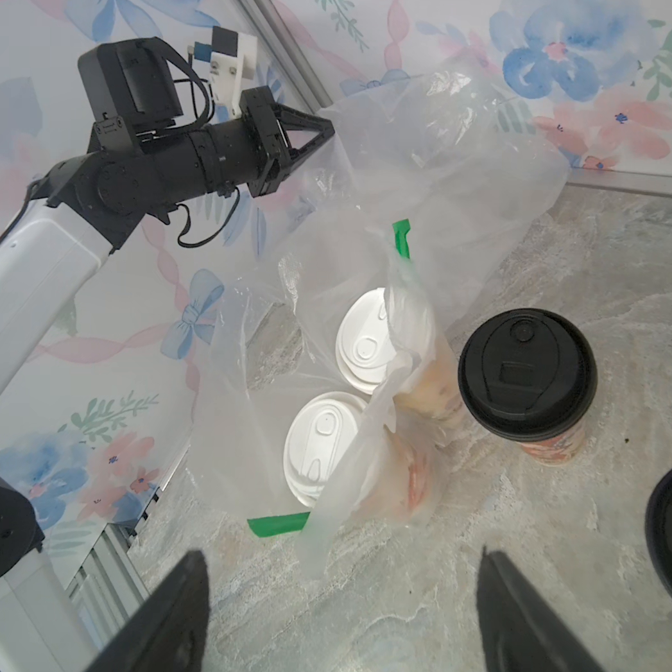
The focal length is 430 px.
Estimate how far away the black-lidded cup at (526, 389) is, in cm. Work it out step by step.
Real span ≈ 8.7 cm
Opposite edges: (498, 435), (569, 322)
Apparent span = √((569 − 498)² + (435 − 322)²) = 133 px
Distance = focal length × real span / apparent span = 430 × 8.7 / 133 = 28.1 cm
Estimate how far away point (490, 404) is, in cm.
28.6
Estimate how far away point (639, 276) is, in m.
0.451
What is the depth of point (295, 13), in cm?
60.7
